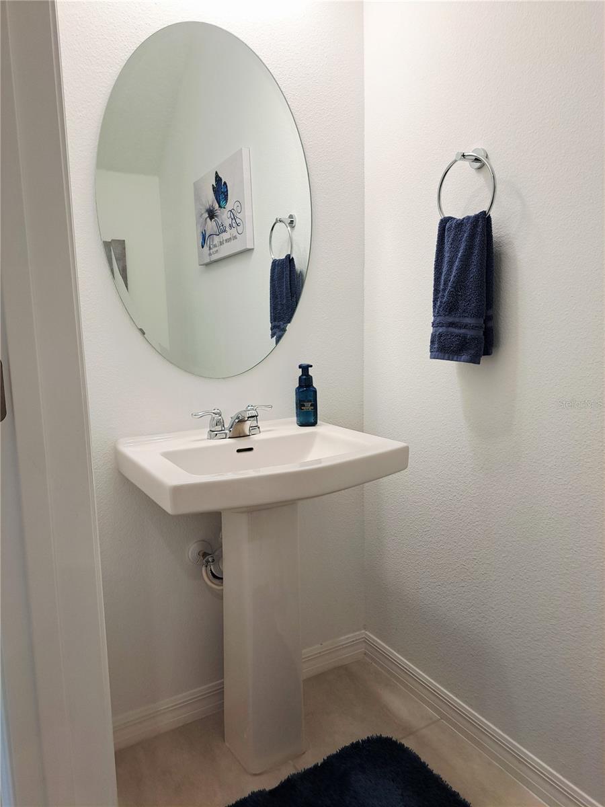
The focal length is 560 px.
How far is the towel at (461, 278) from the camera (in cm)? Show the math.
Edges: (468, 215), (461, 362)
Actual size ~ 36.3 cm
Apparent size = sqrt((468 - 461)**2 + (362 - 215)**2) = 147 px
Distance from the camera = focal length * actual size / apparent size = 560 * 36.3 / 147 = 138.3 cm
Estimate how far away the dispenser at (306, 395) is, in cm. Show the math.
Edges: (306, 363), (306, 427)
Actual size ~ 18.4 cm
Apparent size = 427 - 363 = 64 px
Distance from the camera = focal length * actual size / apparent size = 560 * 18.4 / 64 = 161.0 cm
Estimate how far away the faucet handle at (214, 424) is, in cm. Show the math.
Edges: (206, 410), (214, 439)
Actual size ~ 7.8 cm
Apparent size = sqrt((214 - 206)**2 + (439 - 410)**2) = 30 px
Distance from the camera = focal length * actual size / apparent size = 560 * 7.8 / 30 = 145.6 cm
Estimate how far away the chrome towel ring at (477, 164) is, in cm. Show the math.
Edges: (485, 151), (486, 213)
Actual size ~ 14.9 cm
Apparent size = sqrt((486 - 485)**2 + (213 - 151)**2) = 62 px
Distance from the camera = focal length * actual size / apparent size = 560 * 14.9 / 62 = 134.6 cm
